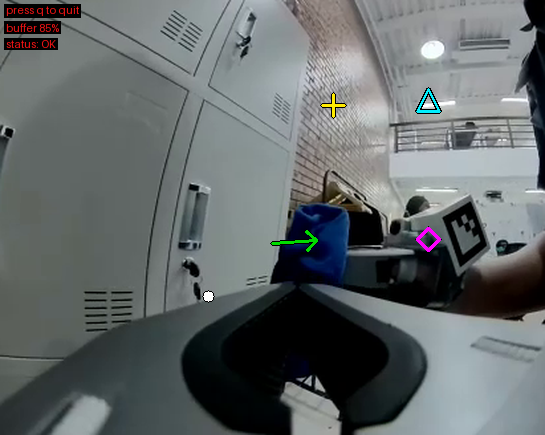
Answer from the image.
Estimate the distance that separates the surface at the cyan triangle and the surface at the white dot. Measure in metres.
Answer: About 5.80 m.
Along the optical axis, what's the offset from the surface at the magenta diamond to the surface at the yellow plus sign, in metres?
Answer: About 1.50 m.
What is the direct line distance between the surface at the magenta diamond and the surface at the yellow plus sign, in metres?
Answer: About 1.90 m.
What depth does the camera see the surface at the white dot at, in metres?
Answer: About 0.36 m.
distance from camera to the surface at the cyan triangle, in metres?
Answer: About 3.47 m.
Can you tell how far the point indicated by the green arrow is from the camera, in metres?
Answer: About 0.15 m.
